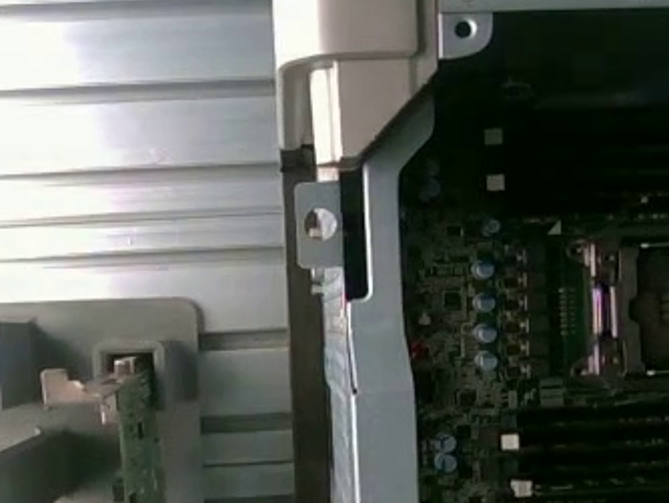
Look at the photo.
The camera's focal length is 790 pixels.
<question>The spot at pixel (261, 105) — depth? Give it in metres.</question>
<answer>0.386 m</answer>
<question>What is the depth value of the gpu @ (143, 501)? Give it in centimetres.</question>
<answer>30.4 cm</answer>
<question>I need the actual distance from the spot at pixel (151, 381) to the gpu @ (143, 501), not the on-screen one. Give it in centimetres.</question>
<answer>5.1 cm</answer>
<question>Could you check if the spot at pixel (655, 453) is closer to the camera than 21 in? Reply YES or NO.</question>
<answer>YES</answer>
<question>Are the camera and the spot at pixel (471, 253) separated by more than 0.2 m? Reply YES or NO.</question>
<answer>YES</answer>
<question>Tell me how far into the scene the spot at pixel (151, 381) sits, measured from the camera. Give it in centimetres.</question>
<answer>32.8 cm</answer>
